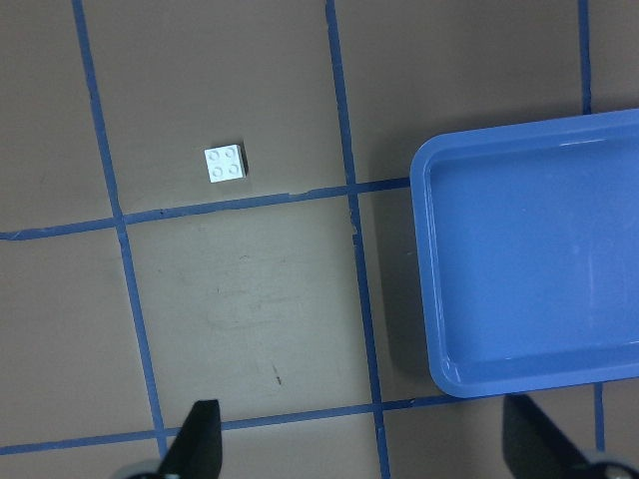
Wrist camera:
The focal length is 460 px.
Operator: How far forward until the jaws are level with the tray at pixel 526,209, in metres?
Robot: 0.320 m
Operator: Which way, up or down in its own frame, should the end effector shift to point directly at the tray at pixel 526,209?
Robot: Up
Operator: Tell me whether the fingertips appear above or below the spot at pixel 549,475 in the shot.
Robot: Above
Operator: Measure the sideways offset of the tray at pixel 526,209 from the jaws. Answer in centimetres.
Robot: Right by 19.3 cm
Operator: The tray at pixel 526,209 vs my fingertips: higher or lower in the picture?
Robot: Higher
